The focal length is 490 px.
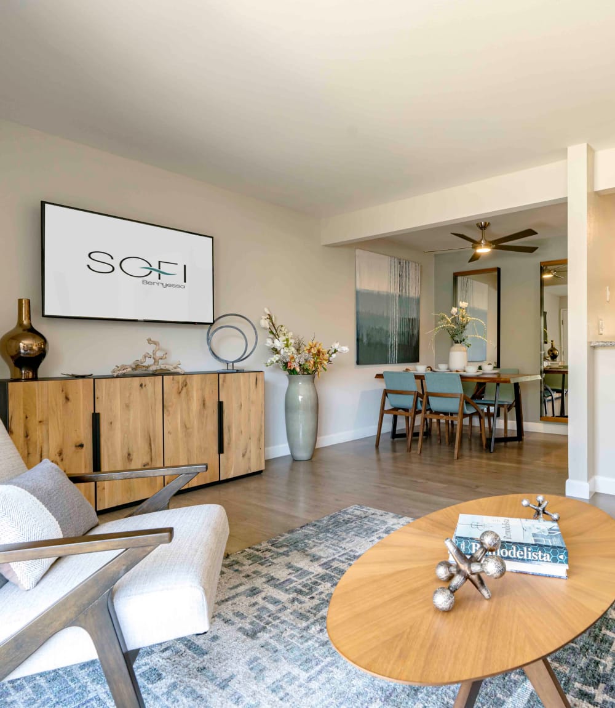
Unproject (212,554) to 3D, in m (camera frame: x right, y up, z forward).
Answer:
(-0.30, -0.64, 1.55)

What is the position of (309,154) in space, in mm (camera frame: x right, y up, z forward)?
(11, 1471, 3600)

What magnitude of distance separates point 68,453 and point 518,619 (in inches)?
106

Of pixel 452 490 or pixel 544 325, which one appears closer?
pixel 452 490

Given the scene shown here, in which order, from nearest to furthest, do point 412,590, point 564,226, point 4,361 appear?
1. point 412,590
2. point 4,361
3. point 564,226

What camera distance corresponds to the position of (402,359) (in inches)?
263

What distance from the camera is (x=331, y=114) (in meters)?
2.99

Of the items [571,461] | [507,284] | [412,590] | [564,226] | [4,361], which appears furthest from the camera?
[507,284]

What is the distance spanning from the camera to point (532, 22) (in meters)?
2.19

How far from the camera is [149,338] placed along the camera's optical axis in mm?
3836

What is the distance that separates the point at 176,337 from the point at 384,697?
312cm

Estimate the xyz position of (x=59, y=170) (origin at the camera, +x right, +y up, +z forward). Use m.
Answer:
(-1.69, 1.25, 3.33)

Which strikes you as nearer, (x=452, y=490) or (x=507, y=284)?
(x=452, y=490)

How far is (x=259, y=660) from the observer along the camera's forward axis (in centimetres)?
162

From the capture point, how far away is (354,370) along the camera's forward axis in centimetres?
587

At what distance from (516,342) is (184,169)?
4.93 m

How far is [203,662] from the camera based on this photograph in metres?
1.61

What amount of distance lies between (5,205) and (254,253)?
2.12 m

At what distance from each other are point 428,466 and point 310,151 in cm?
282

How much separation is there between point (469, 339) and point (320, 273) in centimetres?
283

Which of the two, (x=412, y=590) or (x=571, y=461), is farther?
(x=571, y=461)

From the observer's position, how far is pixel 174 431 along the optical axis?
356 cm

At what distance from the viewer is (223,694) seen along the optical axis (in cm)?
146
